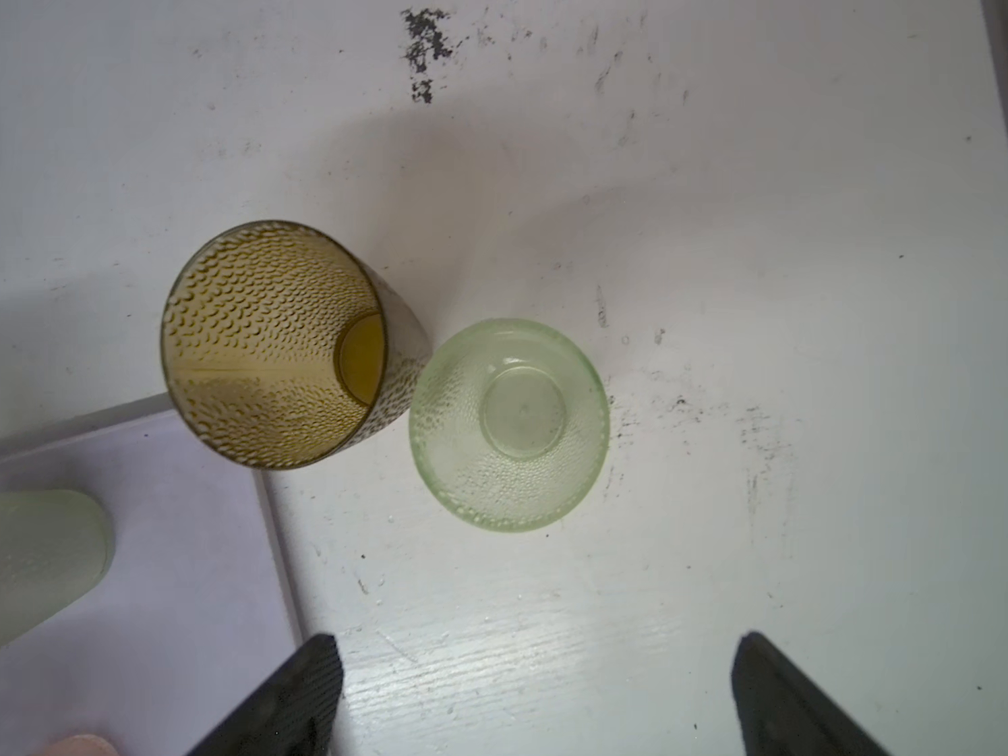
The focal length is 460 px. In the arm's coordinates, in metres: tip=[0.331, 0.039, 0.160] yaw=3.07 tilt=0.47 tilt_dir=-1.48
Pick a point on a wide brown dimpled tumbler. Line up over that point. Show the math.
Wide brown dimpled tumbler: pixel (294, 345)
Spot straight below the gripper: (556, 497)
Offset right in the picture ~ -0.119 m
Offset up in the picture ~ 0.073 m
Picture right, in the arm's axes = (cos(yaw), sin(yaw)) = (cos(3.07), sin(3.07)) = (-0.997, 0.072)
Picture up, in the arm's axes = (-sin(yaw), cos(yaw)) = (-0.072, -0.997)
Move = offset right * picture right + offset up * picture up = -0.119 * (-0.997, 0.072) + 0.073 * (-0.072, -0.997) = (0.113, -0.081) m
Target = tip + move = (0.331, 0.039) + (0.113, -0.081) = (0.444, -0.042) m
Distance to move = sqrt(0.113**2 + (-0.081)**2) = 0.139 m
Lined up before moving (within 0.02 m)? 0.139 >= 0.02, so no
